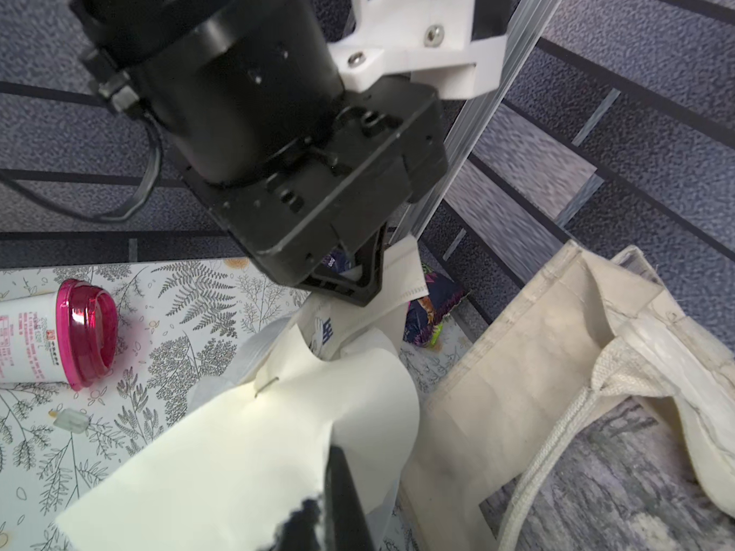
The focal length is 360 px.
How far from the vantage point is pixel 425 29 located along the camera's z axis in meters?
0.141

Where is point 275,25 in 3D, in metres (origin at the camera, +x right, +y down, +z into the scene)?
(-0.023, -0.059, 0.087)

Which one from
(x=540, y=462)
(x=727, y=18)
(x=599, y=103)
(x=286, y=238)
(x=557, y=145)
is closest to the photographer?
(x=286, y=238)

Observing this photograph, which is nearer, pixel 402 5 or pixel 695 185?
pixel 402 5

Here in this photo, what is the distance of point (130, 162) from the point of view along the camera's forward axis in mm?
400

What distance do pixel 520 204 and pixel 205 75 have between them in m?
0.590

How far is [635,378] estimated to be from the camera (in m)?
0.249

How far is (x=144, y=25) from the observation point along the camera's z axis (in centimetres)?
7.5

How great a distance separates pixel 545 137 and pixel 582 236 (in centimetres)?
14.3

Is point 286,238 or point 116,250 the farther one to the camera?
point 116,250

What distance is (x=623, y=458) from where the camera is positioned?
27.9cm

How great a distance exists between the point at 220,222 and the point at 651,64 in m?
0.565

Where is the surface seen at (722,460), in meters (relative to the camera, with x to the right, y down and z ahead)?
(0.199, 0.098, 0.239)

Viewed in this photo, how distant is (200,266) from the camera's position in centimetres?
49.5

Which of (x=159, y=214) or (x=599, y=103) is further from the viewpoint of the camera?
(x=599, y=103)

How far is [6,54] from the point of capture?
278 mm

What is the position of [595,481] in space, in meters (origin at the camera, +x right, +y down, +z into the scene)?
(0.159, 0.136, 0.288)

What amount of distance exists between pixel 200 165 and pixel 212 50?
0.034m

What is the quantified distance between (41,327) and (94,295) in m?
0.046

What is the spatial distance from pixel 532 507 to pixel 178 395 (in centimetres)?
33.9

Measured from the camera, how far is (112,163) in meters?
0.390

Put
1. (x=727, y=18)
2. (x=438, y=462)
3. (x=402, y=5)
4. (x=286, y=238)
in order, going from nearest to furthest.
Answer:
(x=286, y=238) < (x=402, y=5) < (x=438, y=462) < (x=727, y=18)

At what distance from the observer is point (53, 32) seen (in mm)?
286
